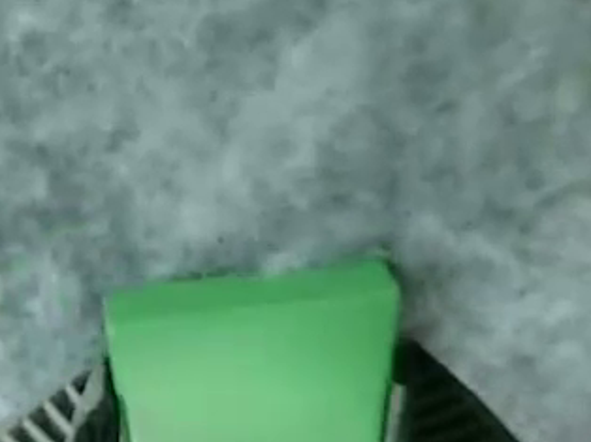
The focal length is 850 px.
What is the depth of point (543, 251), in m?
0.113
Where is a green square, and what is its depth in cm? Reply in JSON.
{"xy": [251, 378], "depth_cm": 11.0}
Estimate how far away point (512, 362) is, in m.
0.123
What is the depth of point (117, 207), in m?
0.101
